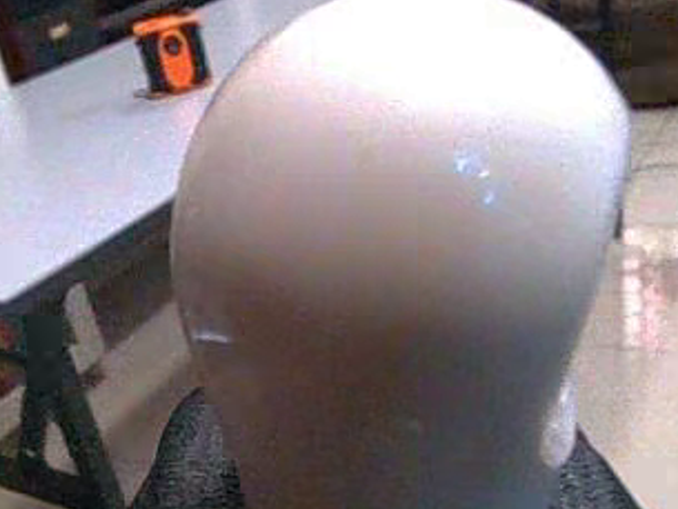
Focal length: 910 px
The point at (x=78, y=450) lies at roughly 683 mm from the camera.
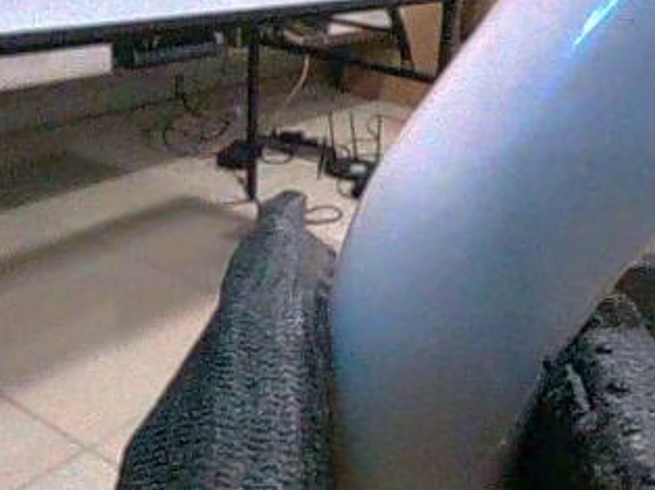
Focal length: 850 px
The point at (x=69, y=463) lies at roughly 1158 mm from the camera.
